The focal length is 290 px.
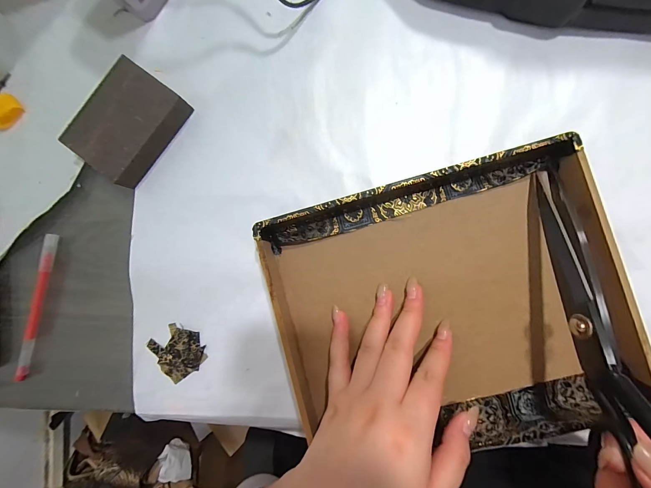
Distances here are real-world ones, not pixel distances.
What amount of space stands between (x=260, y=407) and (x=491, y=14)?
40.4 centimetres

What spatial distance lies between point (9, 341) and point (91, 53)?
30.7 centimetres

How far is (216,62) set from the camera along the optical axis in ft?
0.915

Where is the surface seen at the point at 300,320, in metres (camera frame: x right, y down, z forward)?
(-0.022, 0.068, 0.259)

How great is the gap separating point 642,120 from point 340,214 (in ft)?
0.847

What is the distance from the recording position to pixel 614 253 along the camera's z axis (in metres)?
0.213

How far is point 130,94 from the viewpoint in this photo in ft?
0.863

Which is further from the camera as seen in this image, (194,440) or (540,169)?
(194,440)

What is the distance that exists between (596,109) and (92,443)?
3.336 feet

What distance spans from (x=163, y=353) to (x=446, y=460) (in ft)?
0.804

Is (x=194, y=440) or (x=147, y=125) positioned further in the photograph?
(x=194, y=440)

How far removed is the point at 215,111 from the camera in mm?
278

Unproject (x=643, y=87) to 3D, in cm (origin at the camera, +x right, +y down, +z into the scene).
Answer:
(26.3, -12.9, 24.4)

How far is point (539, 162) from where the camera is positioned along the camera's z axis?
0.238 meters

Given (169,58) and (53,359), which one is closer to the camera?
(169,58)

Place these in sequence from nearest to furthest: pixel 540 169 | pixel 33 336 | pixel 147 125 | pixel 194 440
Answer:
pixel 540 169 → pixel 147 125 → pixel 33 336 → pixel 194 440

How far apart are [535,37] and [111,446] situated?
38.15 inches

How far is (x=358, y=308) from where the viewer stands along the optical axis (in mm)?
259

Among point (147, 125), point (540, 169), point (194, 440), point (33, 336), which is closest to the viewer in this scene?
point (540, 169)

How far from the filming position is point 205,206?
27.9cm

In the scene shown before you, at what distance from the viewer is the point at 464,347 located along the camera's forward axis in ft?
0.800

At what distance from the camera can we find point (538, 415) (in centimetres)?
23.1

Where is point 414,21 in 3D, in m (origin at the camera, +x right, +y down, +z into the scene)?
(0.080, -0.200, 0.266)
